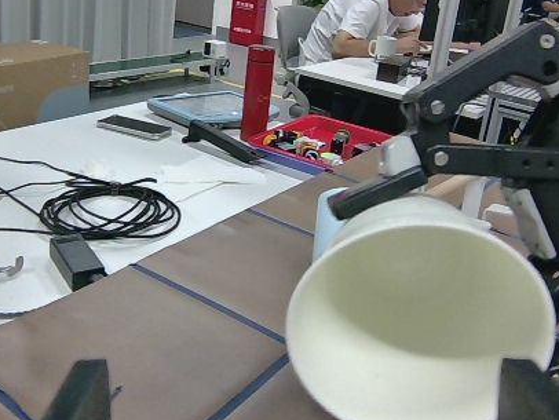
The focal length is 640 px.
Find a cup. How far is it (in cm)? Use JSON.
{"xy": [409, 311], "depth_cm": 29.2}
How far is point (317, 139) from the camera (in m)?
1.433
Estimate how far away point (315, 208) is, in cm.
95.1
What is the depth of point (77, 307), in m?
0.658
